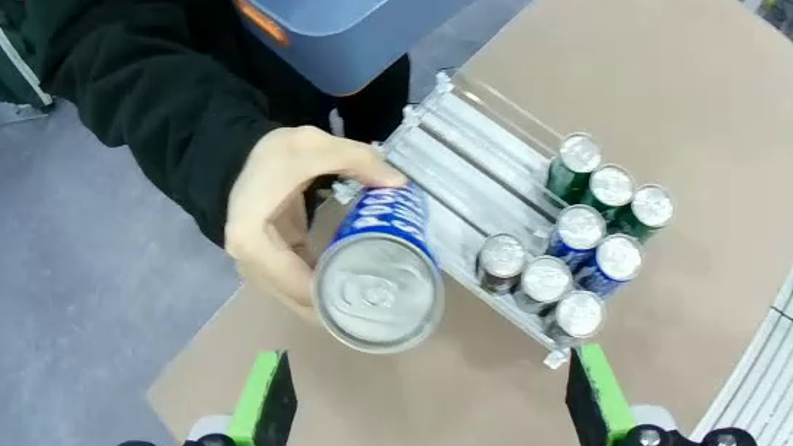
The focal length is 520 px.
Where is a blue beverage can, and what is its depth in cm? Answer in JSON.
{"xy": [579, 230], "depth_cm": 54.9}
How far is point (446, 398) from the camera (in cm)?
62.6
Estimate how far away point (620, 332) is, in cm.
64.3
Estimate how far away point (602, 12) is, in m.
0.83
